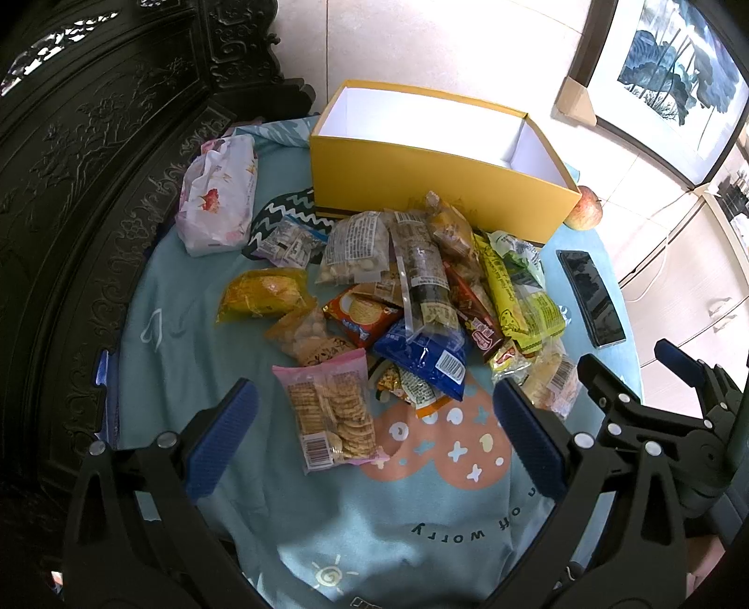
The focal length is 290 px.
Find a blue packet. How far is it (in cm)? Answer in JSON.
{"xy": [435, 358], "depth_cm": 24.0}
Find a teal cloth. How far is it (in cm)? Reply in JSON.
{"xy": [336, 536], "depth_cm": 19.1}
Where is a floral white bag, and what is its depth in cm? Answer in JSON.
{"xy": [216, 197], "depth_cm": 30.4}
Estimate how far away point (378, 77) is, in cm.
42.8
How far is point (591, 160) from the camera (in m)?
0.51
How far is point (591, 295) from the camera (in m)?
0.33
